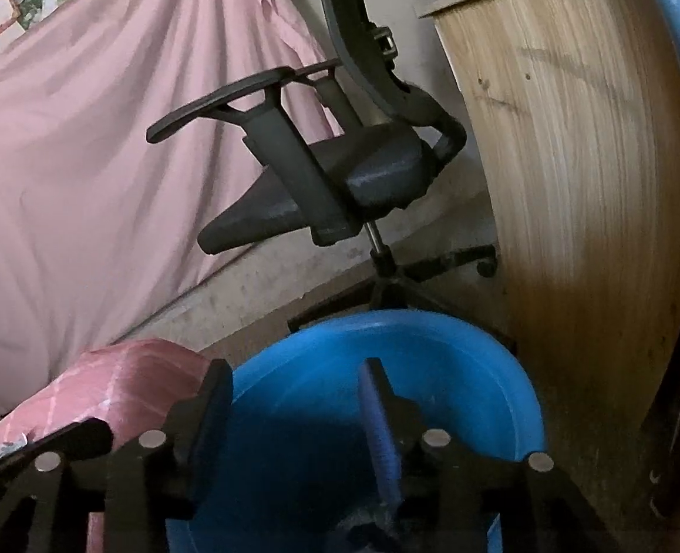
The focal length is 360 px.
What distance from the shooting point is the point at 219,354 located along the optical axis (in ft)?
3.875

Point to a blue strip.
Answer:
(380, 446)

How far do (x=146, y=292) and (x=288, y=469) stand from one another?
0.944 meters

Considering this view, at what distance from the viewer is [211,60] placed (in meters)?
0.873

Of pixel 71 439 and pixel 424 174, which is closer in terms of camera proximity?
pixel 71 439

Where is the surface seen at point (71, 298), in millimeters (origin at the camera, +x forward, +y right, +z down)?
(948, -880, 72)

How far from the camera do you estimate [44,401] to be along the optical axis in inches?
12.22

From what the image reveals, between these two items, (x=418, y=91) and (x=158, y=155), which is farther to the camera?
(x=158, y=155)

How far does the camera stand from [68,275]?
3.033ft

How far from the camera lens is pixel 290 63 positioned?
958 mm

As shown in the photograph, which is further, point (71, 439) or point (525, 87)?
point (525, 87)

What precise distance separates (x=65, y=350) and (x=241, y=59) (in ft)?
3.771

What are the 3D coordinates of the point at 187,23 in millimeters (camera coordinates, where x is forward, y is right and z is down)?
(812, -427, -765)

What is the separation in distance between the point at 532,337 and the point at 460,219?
2.384ft

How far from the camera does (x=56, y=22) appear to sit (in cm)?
63.9

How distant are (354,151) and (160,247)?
2.284ft

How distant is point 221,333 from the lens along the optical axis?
49.01 inches

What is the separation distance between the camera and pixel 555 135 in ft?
1.277
